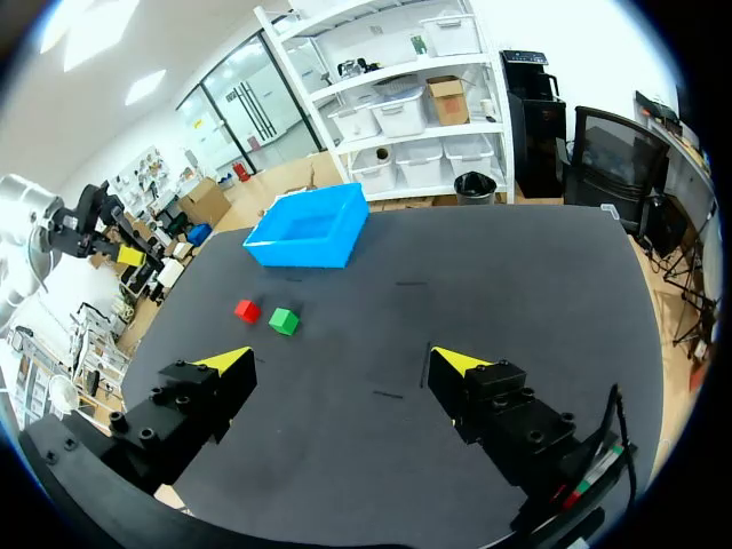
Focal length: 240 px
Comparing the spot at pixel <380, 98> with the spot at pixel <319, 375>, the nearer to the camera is the spot at pixel <319, 375>.
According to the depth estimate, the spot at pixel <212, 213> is 304.7 centimetres from the camera.
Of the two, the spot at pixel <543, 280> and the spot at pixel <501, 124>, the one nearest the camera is the spot at pixel <543, 280>.
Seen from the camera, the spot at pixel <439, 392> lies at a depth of 10.1 centimetres.
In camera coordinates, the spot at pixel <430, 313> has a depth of 29.7 centimetres.
